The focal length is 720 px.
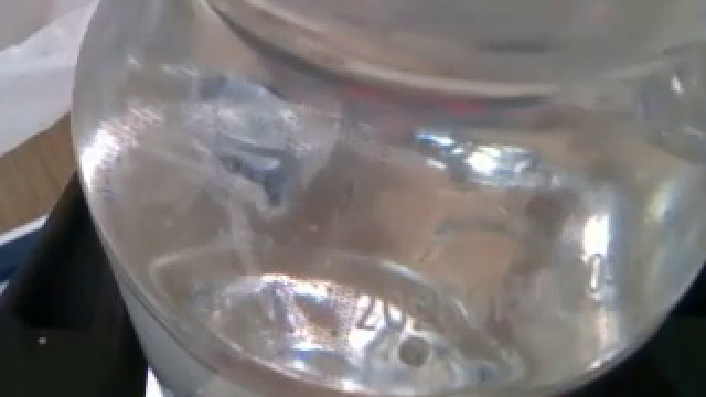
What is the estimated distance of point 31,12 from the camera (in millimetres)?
306

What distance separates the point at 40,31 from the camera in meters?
0.300

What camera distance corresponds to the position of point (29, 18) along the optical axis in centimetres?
30.5

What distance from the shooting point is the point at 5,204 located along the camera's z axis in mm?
282

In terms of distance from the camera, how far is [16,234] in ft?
0.707

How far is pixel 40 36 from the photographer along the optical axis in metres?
0.293
